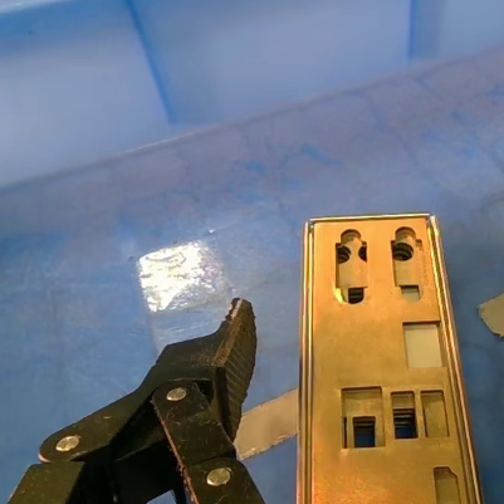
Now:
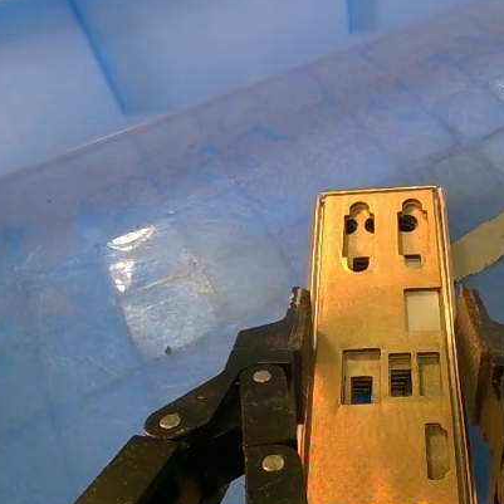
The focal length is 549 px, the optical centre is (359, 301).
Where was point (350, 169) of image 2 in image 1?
[399, 202]
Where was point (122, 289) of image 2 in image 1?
[153, 309]
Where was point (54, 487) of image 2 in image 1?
out of view
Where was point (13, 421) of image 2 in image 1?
[28, 441]
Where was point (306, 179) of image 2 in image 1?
[352, 209]
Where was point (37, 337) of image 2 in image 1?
[61, 351]
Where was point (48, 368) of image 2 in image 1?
[70, 387]
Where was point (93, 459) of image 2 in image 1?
hidden
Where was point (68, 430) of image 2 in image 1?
hidden
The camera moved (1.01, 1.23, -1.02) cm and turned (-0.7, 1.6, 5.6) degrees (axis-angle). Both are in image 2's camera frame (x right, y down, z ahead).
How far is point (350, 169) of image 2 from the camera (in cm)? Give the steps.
In image 1: (399, 202)
Lens distortion: small
Corrected for the turn = (399, 202) rotated by (0.7, -1.6, -5.6) degrees = (374, 193)
Disparity in x = 374 − 350 = 24 px
Pixels from centre = 374 − 359 = 15 px
Depth = (focal length × move right − pixels from centre × move ahead) / disparity = (549 × 1.01 − 15 × (-1.02)) / 24 = (554.49 − (-15.3)) / 24 = 569.79 / 24 = 23.7 cm
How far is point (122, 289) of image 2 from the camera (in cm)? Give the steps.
In image 1: (153, 309)
Lens distortion: small
Corrected for the turn = (153, 309) rotated by (0.7, -1.6, -5.6) degrees = (137, 323)
Disparity in y = 323 − 289 = 34 px
Pixels from centre = 323 − 301 = 22 px
Depth = (focal length × move down − pixels from centre × move ahead) / disparity = (549 × 1.23 − 22 × (-1.02)) / 34 = (675.27 − (-22.44)) / 34 = 697.71 / 34 = 20.5 cm
